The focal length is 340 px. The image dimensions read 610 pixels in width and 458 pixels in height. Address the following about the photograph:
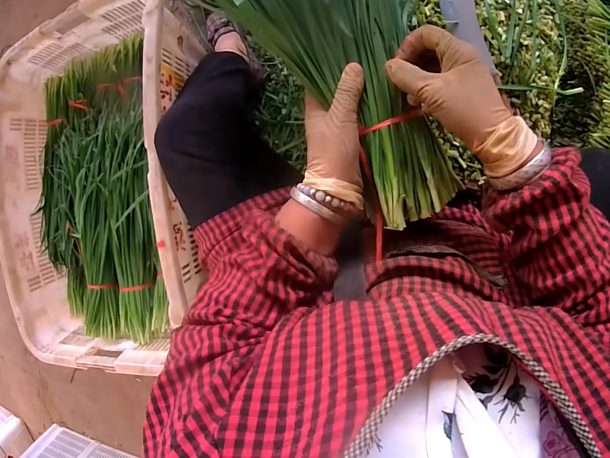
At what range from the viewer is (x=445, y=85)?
22.8cm

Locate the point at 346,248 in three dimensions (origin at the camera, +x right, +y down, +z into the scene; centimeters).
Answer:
(4.6, 2.2, 37.1)

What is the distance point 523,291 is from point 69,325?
0.916 metres

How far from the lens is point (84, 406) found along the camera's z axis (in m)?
1.032

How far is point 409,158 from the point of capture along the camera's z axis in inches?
12.09

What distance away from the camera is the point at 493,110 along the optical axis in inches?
8.52

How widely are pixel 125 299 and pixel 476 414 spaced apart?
0.613 m

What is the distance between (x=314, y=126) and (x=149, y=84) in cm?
28.1

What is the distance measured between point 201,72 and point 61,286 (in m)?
0.609

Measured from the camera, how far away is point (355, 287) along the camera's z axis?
31.3 cm

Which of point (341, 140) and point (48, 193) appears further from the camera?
point (48, 193)

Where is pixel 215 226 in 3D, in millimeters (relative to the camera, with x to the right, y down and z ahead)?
(-111, -4, 414)

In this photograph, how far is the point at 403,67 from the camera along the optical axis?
0.250m

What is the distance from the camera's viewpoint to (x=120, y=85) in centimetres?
58.7

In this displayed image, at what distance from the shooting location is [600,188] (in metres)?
0.302

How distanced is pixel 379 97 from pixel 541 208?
175 mm

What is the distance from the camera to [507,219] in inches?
9.60

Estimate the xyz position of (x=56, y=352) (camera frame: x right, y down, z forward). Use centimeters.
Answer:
(-53.4, 24.3, 53.7)

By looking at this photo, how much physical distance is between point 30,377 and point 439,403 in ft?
5.843
